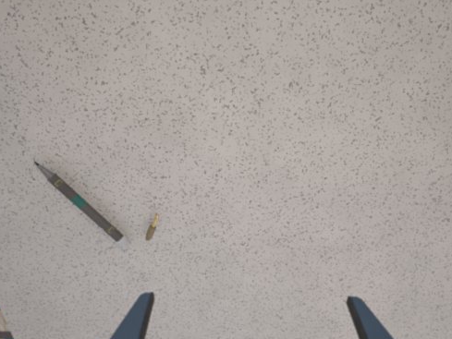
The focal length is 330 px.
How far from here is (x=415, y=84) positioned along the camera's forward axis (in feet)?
0.99

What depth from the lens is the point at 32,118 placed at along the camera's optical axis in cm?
32.1

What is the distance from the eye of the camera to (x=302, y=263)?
0.41 meters

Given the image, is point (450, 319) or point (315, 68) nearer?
point (315, 68)

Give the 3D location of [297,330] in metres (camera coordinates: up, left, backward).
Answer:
(-0.232, -0.103, -0.470)

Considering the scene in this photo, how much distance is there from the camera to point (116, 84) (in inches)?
12.00

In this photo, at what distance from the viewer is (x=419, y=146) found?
1.091 ft

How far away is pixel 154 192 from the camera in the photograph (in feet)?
1.18

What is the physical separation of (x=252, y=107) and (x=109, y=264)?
26.7 centimetres

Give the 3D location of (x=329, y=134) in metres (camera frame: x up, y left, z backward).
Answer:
(0.035, -0.104, -0.327)

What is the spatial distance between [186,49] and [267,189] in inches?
6.51

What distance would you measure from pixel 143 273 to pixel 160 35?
288mm

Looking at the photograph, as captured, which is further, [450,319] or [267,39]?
[450,319]

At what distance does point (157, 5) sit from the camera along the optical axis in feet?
0.90

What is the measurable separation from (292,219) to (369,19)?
0.22 m

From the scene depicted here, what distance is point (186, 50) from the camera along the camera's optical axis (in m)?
0.29

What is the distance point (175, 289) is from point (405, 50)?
37.7 centimetres

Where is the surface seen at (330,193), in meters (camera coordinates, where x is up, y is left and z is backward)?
(-0.027, -0.115, -0.360)

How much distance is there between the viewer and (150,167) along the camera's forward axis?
346 millimetres

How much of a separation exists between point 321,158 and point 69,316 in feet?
1.33
